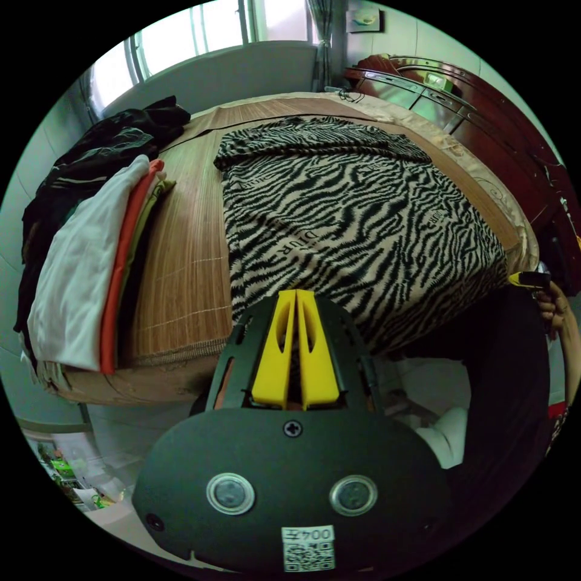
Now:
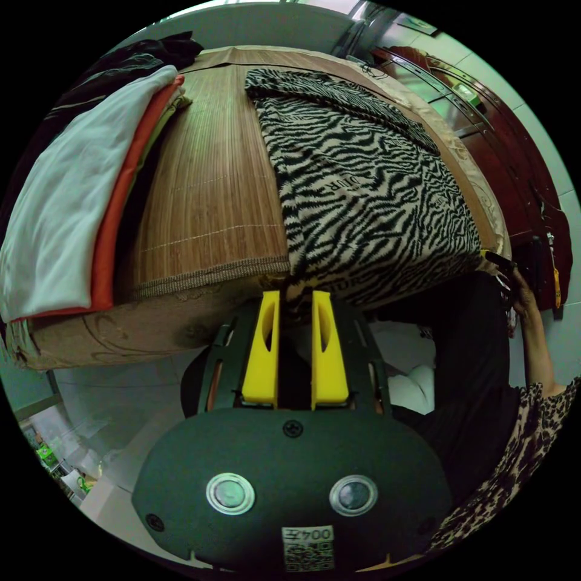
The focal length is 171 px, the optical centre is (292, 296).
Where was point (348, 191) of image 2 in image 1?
[301, 251]
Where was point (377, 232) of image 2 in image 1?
[337, 289]
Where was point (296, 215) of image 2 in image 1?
[241, 294]
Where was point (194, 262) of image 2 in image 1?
[167, 343]
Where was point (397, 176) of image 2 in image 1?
[372, 208]
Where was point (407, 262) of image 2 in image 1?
[388, 315]
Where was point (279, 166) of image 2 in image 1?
[231, 245]
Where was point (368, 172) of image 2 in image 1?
[332, 217]
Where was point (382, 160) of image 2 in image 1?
[353, 195]
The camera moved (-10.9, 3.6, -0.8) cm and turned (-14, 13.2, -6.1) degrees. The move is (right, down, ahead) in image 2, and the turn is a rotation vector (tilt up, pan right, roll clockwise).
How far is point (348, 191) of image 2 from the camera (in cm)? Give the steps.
In image 1: (301, 251)
Lens distortion: too large to triangulate
Depth ≈ 21.4 cm
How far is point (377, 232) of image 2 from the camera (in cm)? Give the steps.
In image 1: (337, 289)
Lens distortion: too large to triangulate
Depth ≈ 21.4 cm
